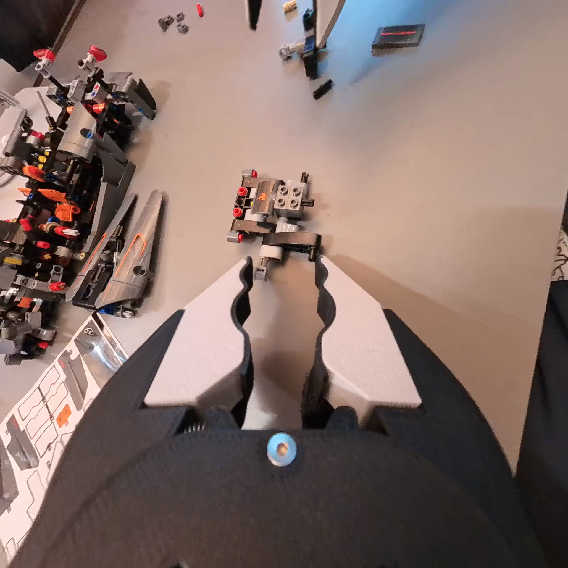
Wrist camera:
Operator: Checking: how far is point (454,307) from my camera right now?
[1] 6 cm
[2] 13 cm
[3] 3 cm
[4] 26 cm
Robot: [2]
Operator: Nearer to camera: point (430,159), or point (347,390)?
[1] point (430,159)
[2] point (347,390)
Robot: [2]
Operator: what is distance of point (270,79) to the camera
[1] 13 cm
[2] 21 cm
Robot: [2]
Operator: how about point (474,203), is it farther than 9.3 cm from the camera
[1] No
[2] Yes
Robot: [2]
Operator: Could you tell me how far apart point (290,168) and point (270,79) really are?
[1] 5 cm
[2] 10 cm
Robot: [2]
